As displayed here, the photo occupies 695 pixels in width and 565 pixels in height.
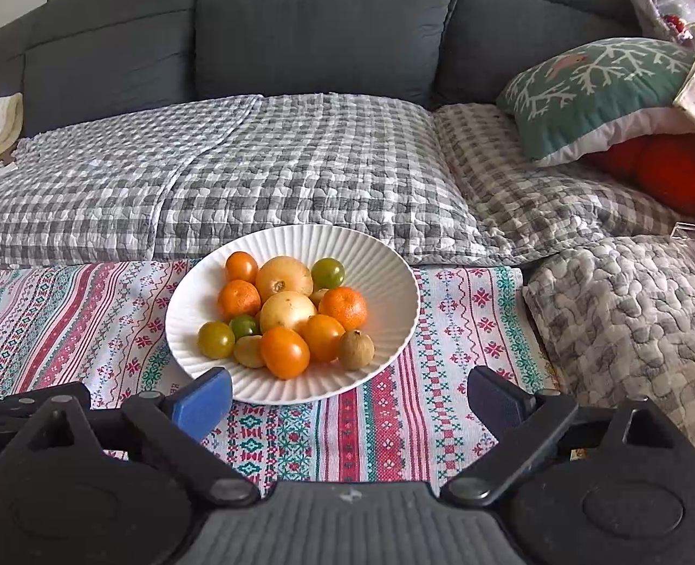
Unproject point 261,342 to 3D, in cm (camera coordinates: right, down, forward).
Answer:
(-6.0, 4.2, 27.8)

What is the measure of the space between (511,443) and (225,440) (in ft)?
0.798

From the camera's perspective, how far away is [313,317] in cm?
29.3

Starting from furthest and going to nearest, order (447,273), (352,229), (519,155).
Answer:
(519,155)
(352,229)
(447,273)

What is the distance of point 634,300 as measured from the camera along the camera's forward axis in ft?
0.887

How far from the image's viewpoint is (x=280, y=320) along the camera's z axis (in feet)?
0.980

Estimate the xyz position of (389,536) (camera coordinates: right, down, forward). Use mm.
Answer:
(6, 35, 47)

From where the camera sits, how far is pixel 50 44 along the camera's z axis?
750 mm

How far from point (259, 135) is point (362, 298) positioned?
39.7cm

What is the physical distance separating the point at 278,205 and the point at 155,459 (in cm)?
37.7

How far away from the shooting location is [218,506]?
0.173ft

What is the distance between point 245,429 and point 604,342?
0.921 ft

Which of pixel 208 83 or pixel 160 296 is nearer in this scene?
pixel 160 296

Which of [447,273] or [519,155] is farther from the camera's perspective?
[519,155]

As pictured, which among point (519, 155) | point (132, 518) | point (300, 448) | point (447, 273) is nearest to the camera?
point (132, 518)

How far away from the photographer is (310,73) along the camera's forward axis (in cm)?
75.0

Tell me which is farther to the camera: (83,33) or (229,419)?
(83,33)

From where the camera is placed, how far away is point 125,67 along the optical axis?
0.774 meters

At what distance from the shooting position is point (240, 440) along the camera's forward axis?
264mm

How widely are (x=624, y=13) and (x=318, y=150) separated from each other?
2.575 feet

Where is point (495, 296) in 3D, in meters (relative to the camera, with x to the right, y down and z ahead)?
(0.135, 0.013, 0.351)

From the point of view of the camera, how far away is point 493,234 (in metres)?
0.398

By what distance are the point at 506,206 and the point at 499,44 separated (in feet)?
1.663
